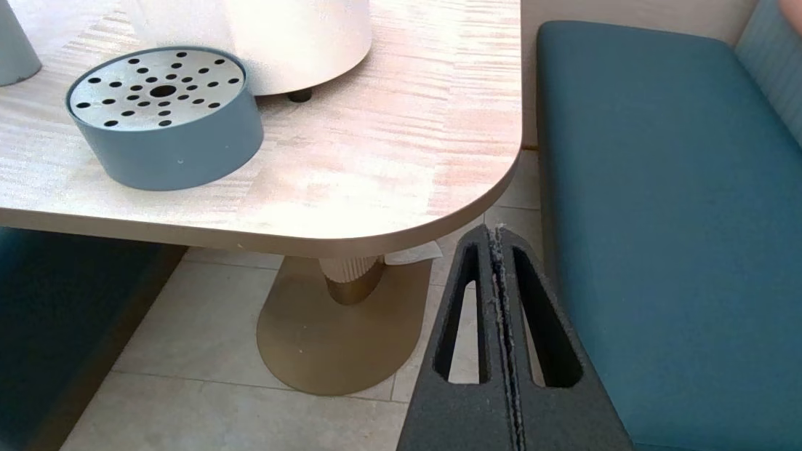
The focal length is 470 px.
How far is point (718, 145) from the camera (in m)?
0.87
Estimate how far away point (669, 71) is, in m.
1.06
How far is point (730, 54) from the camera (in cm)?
111.5
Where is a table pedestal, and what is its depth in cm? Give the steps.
Pixel: (341, 317)
Opposite edges: (259, 319), (419, 330)
Size in the image = sqrt((419 - 259)^2 + (330 - 319)^2) = 160 px
True size ≈ 38.2 cm
Distance = focal length * true size / size in the image = 470 * 38.2 / 160 = 112.2 cm
